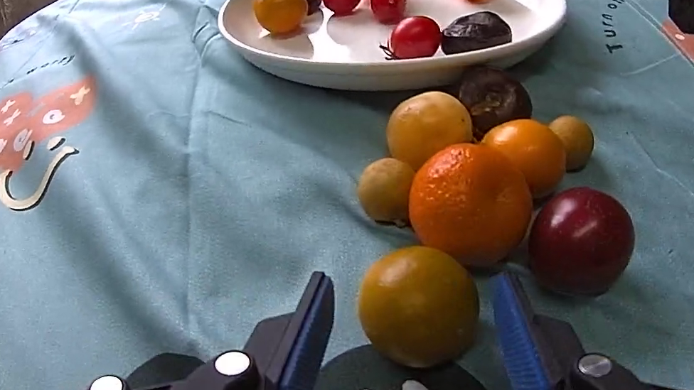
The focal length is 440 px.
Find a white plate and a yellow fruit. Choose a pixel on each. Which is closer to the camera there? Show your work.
White plate: at (536, 6), depth ≈ 31.6 cm
Yellow fruit: at (417, 301), depth ≈ 12.6 cm
Depths: 12.6 < 31.6
Answer: yellow fruit
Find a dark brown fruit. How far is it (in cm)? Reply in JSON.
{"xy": [473, 32], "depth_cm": 24.5}
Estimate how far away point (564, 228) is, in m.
0.144
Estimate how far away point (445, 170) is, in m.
0.152
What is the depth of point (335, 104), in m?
0.242
